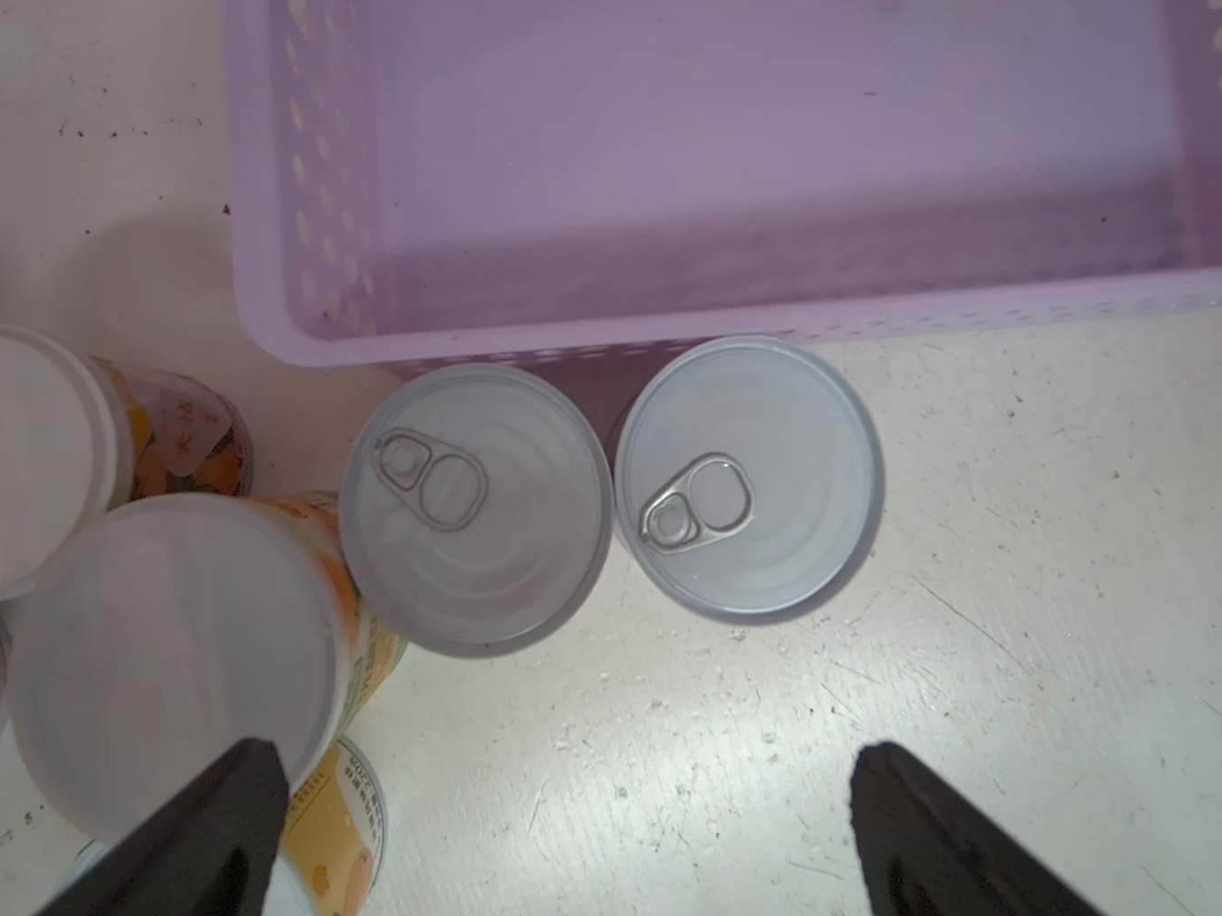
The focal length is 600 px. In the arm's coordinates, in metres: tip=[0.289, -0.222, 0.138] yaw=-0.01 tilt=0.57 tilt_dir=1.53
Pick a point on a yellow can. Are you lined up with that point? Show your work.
Yellow can: pixel (335, 837)
Going straight down, the gripper lands at: (557, 621)
Error right in the image: about -0.066 m
Error up in the image: about -0.053 m
Image right, in the arm's axes = (cos(yaw), sin(yaw)) = (cos(-0.01), sin(-0.01)) = (1.000, -0.010)
Image up, in the arm's axes = (-sin(yaw), cos(yaw)) = (0.010, 1.000)
Move = error right * image right + error up * image up = -0.066 * (1.000, -0.010) + (-0.053) * (0.010, 1.000) = (-0.067, -0.052) m
Goal = tip + move = (0.289, -0.222) + (-0.067, -0.052) = (0.222, -0.274) m
Length of the move = sqrt((-0.067)^2 + (-0.052)^2) = 0.085 m
Lined up (within 0.02 m)? 0.085 >= 0.02, so no
